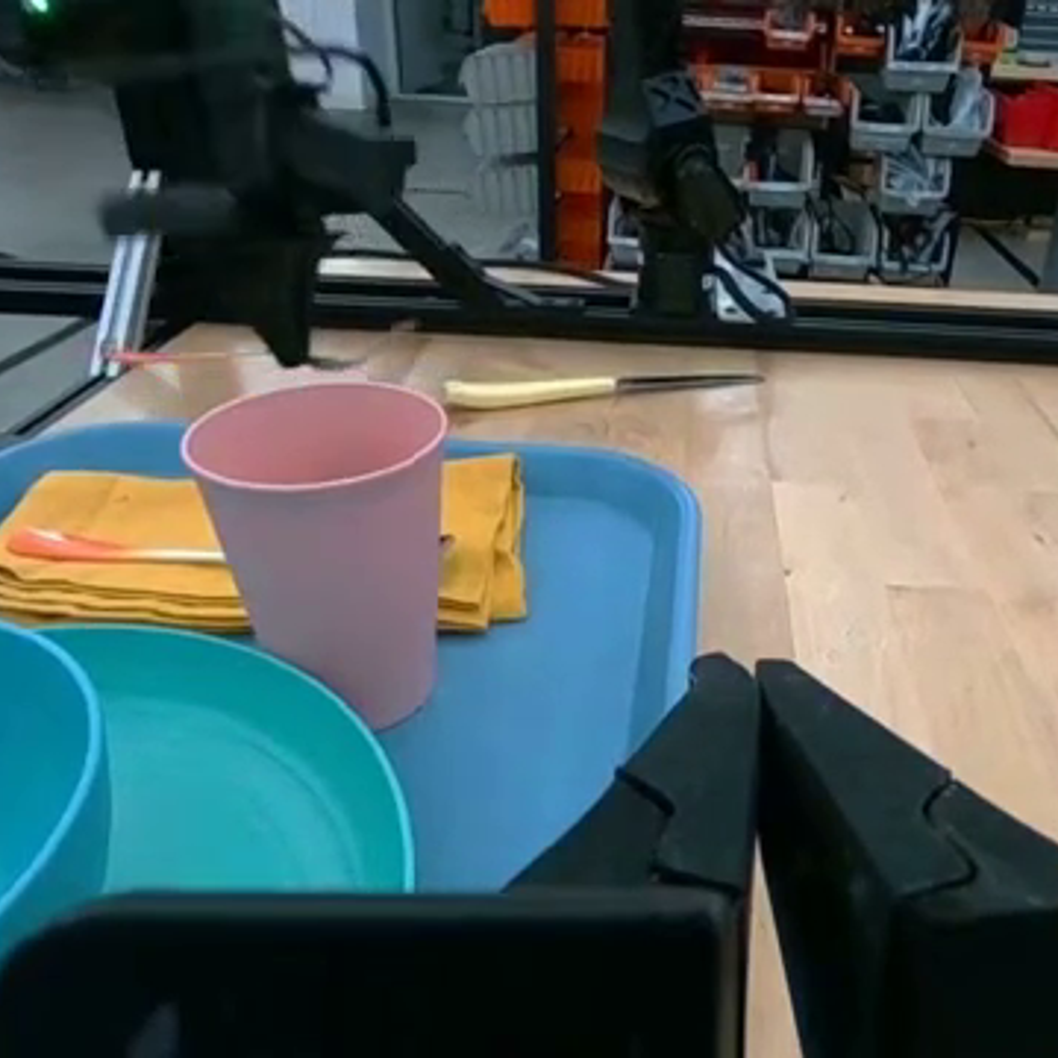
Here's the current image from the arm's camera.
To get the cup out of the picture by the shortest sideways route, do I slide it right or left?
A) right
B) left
B)
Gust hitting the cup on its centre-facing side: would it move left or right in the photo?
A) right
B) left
B)
